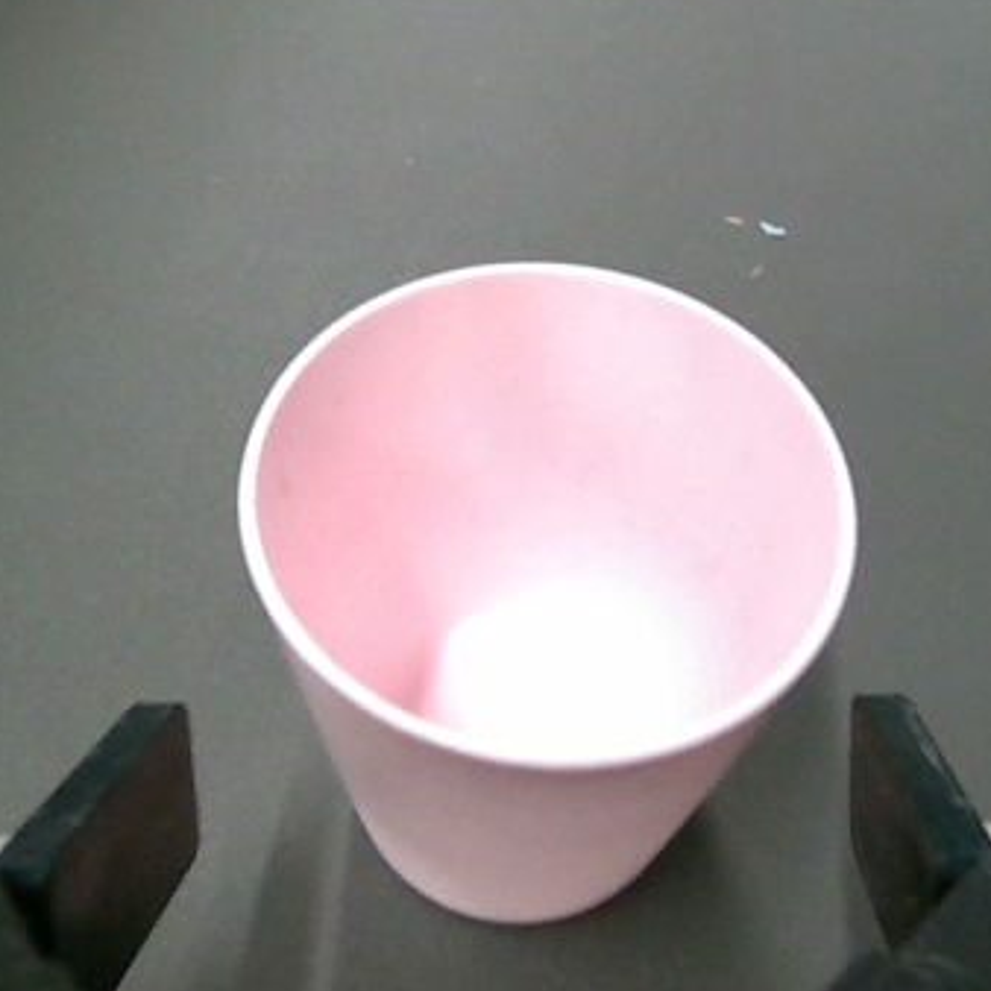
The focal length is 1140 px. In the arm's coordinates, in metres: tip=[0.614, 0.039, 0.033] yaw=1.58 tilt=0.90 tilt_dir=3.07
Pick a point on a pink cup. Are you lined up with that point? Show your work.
Pink cup: pixel (546, 511)
Where the gripper would land if lowered straight down: (520, 859)
Gap right in the image ≈ 0.000 m
Gap up in the image ≈ 0.038 m
Image right, in the arm's axes = (cos(yaw), sin(yaw)) = (cos(1.58), sin(1.58)) = (-0.009, 1.000)
Image up, in the arm's axes = (-sin(yaw), cos(yaw)) = (-1.000, -0.009)
Move = gap right * image right + gap up * image up = 0.000 * (-0.009, 1.000) + 0.038 * (-1.000, -0.009) = (-0.038, 0.000) m
Goal = tip + move = (0.614, 0.039) + (-0.038, 0.000) = (0.576, 0.039) m
Distance to move = sqrt((-0.038)^2 + 0.000^2) = 0.038 m
Lined up (within 0.02 m)? 0.038 >= 0.02, so no
